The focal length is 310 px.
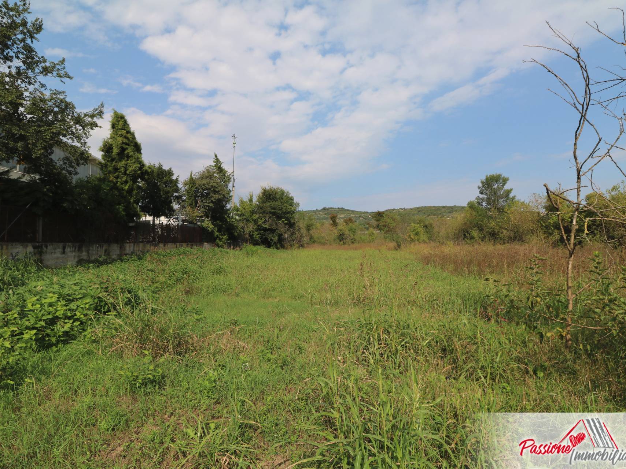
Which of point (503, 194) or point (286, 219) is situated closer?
point (286, 219)

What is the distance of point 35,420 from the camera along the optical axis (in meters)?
2.26

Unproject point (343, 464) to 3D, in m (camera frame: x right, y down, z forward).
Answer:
(0.17, 1.28, 1.70)

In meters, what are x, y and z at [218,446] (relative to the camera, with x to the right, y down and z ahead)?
(-0.63, 1.42, 2.03)

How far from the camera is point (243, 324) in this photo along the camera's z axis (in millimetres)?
4423

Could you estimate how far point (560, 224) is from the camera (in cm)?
289

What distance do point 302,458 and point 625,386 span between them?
100 inches

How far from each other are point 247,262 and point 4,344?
9.33m

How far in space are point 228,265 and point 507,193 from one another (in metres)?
37.4

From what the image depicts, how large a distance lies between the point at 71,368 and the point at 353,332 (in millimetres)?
3013

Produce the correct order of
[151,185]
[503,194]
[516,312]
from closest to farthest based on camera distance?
[516,312]
[151,185]
[503,194]

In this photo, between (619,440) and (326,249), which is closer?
(619,440)

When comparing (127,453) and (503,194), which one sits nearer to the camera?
(127,453)

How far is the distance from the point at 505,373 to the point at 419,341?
2.64 feet

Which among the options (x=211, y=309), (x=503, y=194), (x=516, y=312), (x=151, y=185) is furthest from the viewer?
(x=503, y=194)

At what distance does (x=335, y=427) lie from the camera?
82.1 inches

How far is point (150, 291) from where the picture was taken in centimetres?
526

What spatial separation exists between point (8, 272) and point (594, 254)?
9.47 meters

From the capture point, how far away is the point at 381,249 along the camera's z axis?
23427 millimetres

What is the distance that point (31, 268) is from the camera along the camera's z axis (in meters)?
7.22

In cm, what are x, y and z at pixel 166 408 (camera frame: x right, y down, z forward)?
(-119, 141, 246)

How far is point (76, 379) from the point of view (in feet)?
9.20

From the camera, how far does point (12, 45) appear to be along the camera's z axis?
27.1 feet
